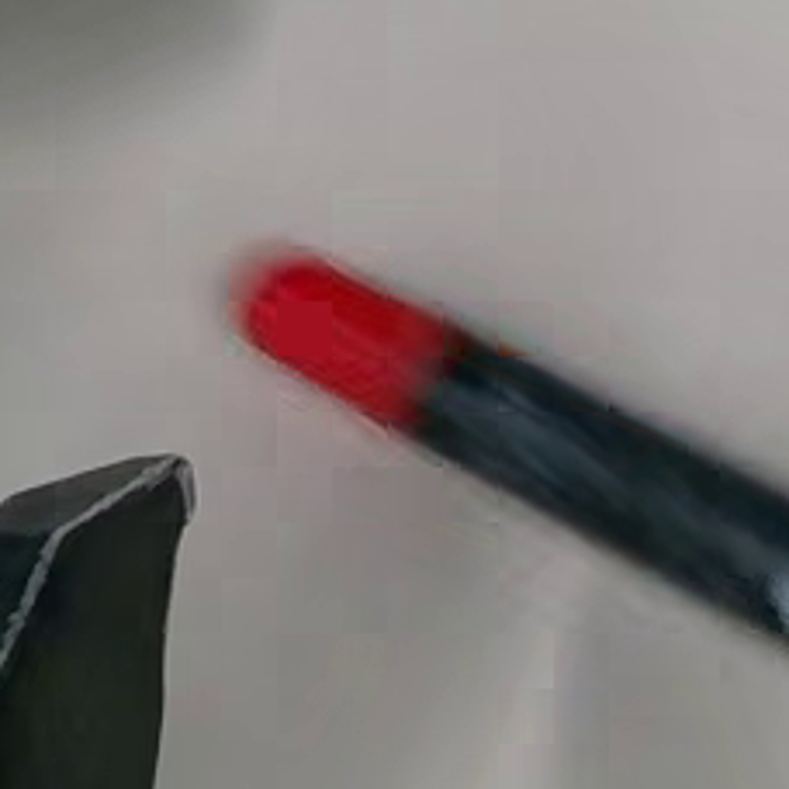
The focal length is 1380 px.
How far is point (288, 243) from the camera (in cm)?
22.3
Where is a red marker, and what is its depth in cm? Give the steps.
Position in the image: (534, 434)
Edges: (623, 556), (684, 444)
Span in pixels = √((684 - 623)² + (556 - 444)²) = 128 px
Physical span ≈ 1.7 cm
Depth = focal length · physical span / span in pixels = 1380 · 1.7 / 128 = 18.3 cm
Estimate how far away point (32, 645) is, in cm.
6.9
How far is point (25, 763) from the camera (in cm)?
6.7
